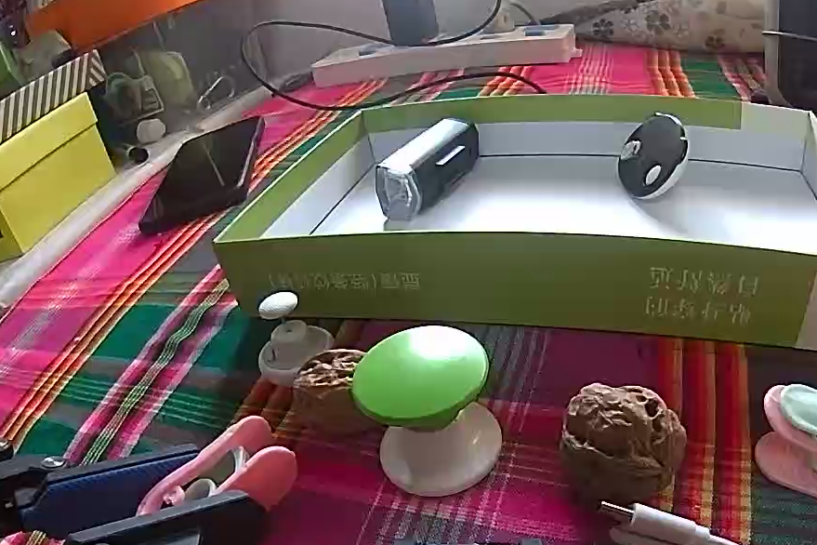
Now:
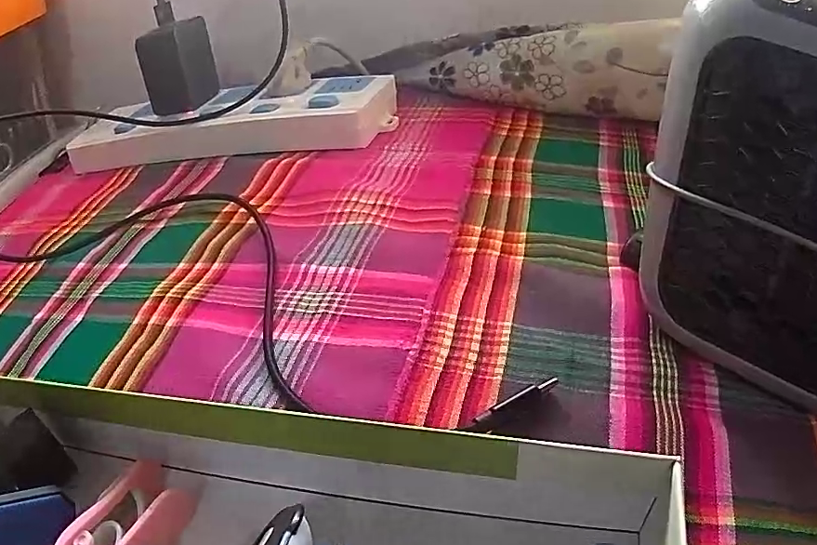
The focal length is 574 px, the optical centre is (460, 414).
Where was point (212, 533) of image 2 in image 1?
[575, 167]
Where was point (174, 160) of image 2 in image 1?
[415, 73]
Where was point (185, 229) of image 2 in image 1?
[462, 92]
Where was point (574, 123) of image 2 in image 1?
[700, 55]
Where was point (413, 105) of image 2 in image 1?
[586, 46]
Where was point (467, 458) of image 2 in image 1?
[716, 113]
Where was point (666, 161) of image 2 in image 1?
[771, 22]
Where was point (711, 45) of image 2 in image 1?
out of view
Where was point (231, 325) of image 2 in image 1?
hidden
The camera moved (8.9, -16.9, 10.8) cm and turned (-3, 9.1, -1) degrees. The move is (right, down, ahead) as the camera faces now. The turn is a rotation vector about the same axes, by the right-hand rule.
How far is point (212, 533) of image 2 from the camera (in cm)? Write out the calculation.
In image 1: (575, 167)
Lens distortion: too large to triangulate
Depth ≈ 15.2 cm
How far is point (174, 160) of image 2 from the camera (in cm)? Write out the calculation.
In image 1: (415, 73)
Lens distortion: too large to triangulate
Depth ≈ 32.9 cm
